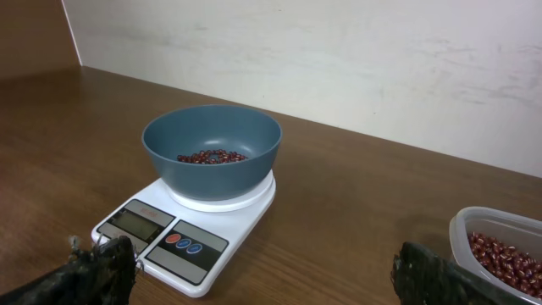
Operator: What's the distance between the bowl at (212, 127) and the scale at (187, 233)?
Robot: I get 17 centimeters.
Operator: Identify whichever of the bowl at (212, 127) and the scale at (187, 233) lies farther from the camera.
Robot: The bowl is farther.
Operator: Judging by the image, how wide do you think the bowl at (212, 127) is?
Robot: Best guess: 14 centimeters.
